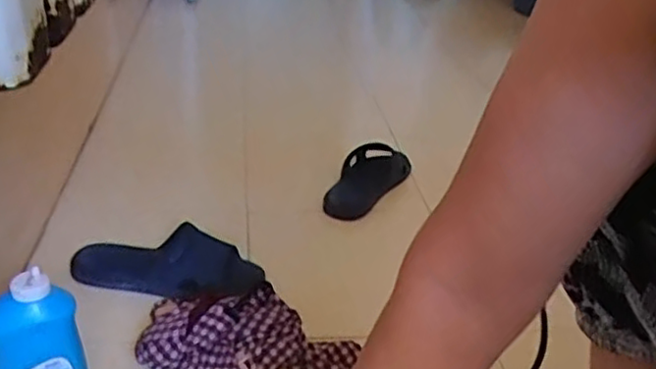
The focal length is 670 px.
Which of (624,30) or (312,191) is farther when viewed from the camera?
(312,191)

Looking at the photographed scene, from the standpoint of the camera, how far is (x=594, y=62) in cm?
28.9

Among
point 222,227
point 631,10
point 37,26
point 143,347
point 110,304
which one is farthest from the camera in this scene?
point 222,227

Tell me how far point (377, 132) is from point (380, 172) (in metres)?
1.495

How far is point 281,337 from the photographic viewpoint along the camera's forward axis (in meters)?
0.743

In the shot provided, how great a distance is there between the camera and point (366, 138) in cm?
260.6

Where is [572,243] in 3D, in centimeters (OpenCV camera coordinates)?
(12.8, 3.1, 35.0)

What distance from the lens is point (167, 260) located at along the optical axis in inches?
33.45

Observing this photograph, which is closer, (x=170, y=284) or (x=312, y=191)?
(x=170, y=284)

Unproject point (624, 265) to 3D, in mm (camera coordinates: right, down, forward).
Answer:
(195, 53, 442)

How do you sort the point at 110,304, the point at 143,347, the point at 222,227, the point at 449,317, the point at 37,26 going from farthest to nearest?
1. the point at 222,227
2. the point at 110,304
3. the point at 143,347
4. the point at 37,26
5. the point at 449,317

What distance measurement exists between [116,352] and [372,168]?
54.9 cm

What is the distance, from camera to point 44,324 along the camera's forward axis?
0.590 metres

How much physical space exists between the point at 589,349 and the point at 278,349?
314 millimetres

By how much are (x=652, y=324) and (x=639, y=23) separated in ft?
0.805

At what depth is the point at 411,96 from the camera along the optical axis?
2352 millimetres

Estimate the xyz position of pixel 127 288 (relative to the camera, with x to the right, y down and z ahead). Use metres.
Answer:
(-0.257, 0.133, 0.858)

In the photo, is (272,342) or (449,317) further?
(272,342)

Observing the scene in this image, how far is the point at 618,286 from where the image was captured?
1.535 feet

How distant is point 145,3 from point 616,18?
1929 mm

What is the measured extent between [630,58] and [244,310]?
54.6 centimetres

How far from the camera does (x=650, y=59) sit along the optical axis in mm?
276

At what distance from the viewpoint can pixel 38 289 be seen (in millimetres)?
585
